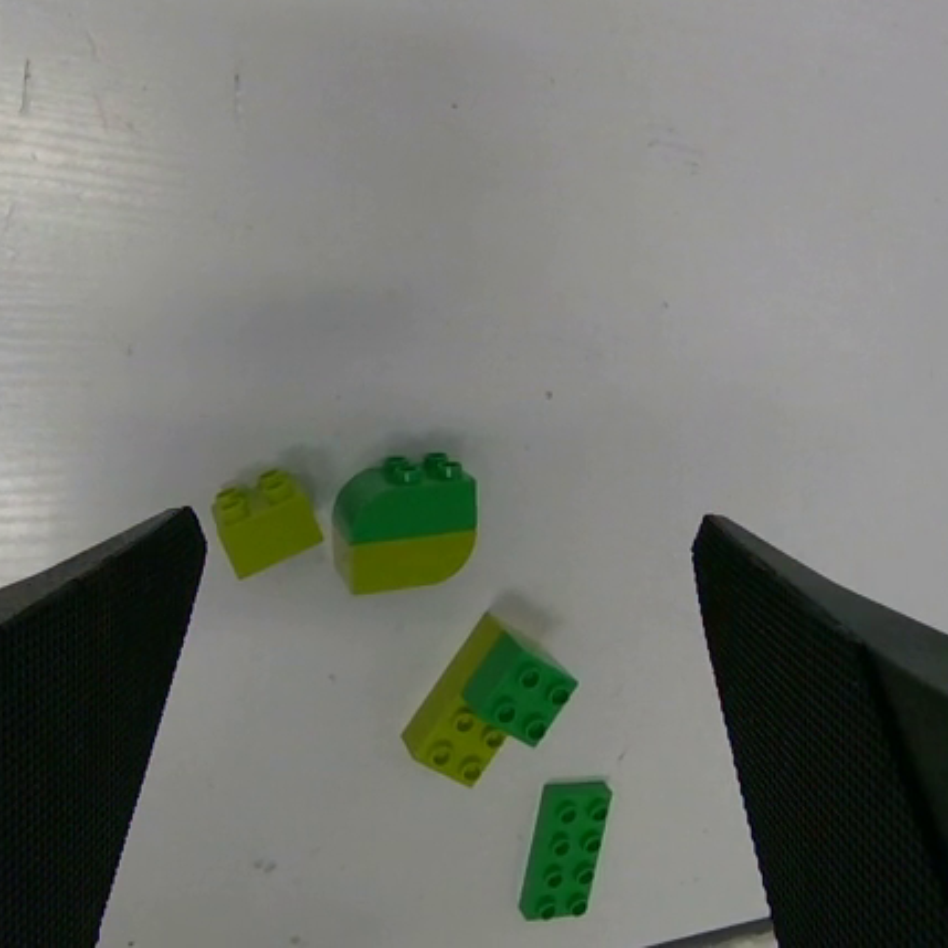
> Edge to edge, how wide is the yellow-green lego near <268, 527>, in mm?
32 mm
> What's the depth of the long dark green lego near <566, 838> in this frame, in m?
0.387 m
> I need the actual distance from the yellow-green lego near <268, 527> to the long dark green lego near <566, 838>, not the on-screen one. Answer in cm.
21.1 cm
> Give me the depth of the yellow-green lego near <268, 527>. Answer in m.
0.292 m
